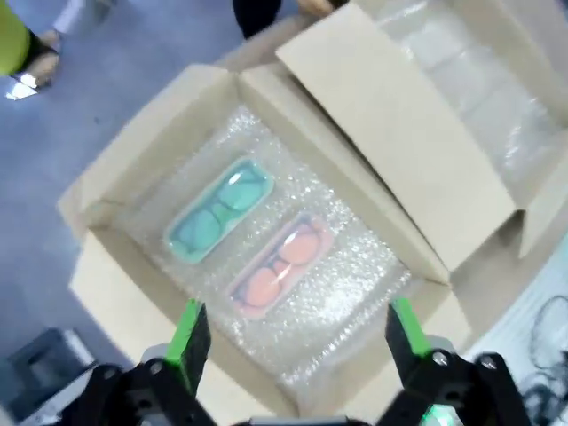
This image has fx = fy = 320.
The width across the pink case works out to 6 cm.
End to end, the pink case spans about 17 cm.
